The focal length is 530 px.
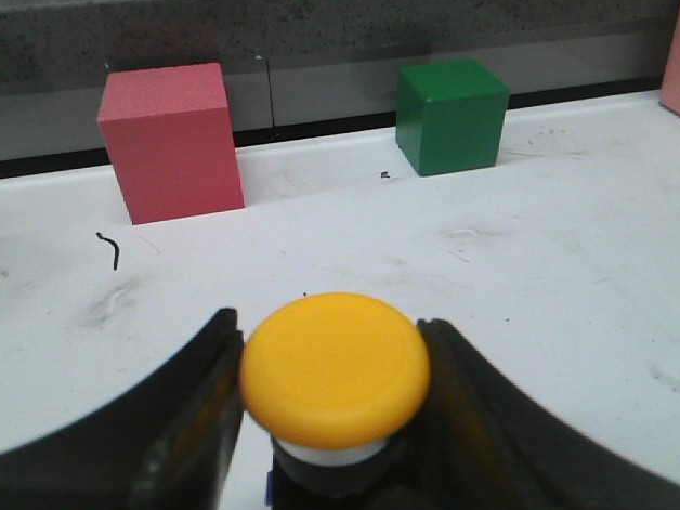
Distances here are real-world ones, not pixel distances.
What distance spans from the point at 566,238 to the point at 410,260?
0.080 m

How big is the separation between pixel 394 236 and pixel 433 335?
0.165 meters

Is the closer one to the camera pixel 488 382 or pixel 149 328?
pixel 488 382

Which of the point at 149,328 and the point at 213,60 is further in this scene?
the point at 213,60

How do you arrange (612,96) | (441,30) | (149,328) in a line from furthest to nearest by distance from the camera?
1. (612,96)
2. (441,30)
3. (149,328)

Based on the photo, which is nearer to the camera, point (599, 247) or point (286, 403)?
point (286, 403)

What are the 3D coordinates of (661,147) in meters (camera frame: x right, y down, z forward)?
(0.201, -0.067, 0.333)

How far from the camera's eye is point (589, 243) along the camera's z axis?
263mm

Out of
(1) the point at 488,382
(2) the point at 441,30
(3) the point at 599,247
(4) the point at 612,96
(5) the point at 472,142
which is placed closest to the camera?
(1) the point at 488,382

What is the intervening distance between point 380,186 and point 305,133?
8.1cm

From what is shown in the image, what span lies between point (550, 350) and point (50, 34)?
0.289 metres

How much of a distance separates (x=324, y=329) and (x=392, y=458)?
0.091 ft

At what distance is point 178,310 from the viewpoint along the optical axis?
0.233 meters

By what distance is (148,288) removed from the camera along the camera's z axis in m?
0.243

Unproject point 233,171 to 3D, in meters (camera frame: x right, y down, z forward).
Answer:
(-0.056, -0.044, 0.276)

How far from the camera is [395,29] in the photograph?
0.319 metres

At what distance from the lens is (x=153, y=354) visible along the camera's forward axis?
214 mm

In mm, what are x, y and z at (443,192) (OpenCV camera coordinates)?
(59, -36, 300)

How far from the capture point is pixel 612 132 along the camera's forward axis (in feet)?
1.143

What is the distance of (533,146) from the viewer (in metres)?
0.337

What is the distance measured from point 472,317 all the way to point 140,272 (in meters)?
0.153

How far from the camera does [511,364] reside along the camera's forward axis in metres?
0.207

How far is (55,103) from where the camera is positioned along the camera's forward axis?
0.306 metres
